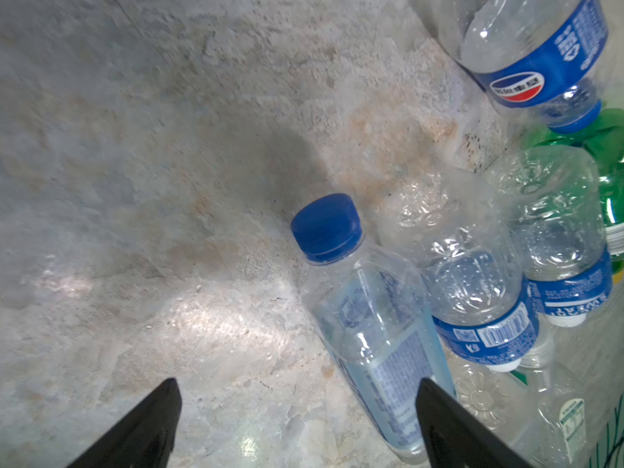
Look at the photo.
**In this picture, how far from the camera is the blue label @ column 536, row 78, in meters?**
Around 0.149 meters

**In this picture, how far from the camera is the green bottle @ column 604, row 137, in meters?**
Around 0.191 meters

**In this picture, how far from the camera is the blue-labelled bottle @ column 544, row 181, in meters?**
Around 0.179 meters

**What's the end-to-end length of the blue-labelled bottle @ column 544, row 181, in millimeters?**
Around 126 millimeters

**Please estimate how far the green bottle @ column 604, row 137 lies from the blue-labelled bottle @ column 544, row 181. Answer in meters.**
Around 0.064 meters

